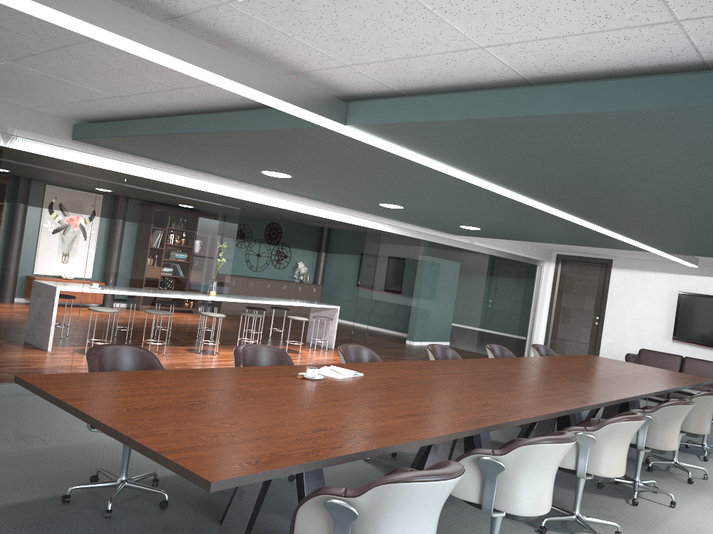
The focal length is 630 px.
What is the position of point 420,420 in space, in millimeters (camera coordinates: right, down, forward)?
(293, 704, 2899)

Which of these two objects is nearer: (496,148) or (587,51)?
(587,51)

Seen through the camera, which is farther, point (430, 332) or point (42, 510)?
point (430, 332)

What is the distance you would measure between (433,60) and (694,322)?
31.0 ft

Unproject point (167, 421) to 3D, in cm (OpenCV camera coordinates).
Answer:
(-69, 56, 230)

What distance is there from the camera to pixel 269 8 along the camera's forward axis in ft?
7.05

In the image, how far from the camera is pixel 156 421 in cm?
228

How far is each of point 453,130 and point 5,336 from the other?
387cm

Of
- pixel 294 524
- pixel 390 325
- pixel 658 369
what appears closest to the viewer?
pixel 294 524

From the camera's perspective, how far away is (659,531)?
12.9ft

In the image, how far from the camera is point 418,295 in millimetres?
8918

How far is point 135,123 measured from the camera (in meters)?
4.32

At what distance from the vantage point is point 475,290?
10.1m

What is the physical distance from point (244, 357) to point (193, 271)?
2.24 metres

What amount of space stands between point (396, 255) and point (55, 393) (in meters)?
6.23

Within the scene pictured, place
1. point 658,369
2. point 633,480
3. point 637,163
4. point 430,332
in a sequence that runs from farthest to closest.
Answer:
point 430,332
point 658,369
point 633,480
point 637,163

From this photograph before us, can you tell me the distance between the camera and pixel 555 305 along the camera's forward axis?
38.8 feet

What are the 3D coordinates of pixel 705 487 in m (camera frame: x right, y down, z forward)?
(2.82, 1.78, 5.11)

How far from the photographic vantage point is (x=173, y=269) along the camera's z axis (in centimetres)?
588

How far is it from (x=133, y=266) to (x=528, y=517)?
13.3ft

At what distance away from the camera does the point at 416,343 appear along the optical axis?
9.02 metres

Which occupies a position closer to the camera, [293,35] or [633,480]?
[293,35]

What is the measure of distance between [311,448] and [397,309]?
21.0 feet
